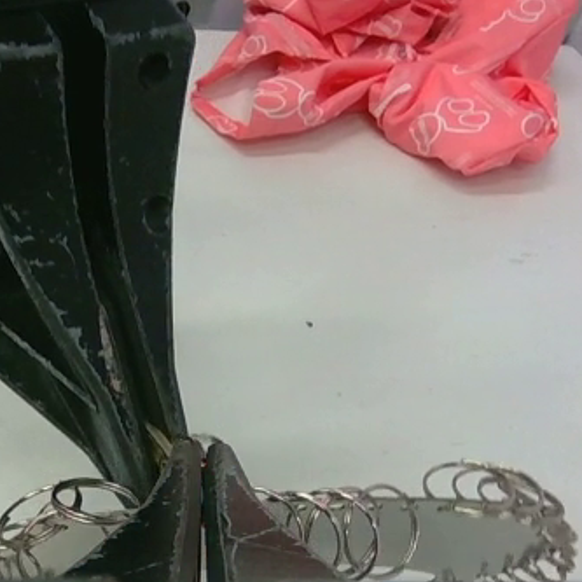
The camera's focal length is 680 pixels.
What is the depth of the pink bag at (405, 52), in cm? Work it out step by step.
Real span ≈ 28.5 cm
Endpoints: (244, 28), (548, 74)
Span in pixels = √((548 - 244)² + (74 - 28)²) = 307 px
Distance from the camera = focal length × real span / span in pixels = 680 × 28.5 / 307 = 63.1 cm
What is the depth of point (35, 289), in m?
0.147
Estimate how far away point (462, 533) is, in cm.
17.1
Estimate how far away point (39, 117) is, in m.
0.128
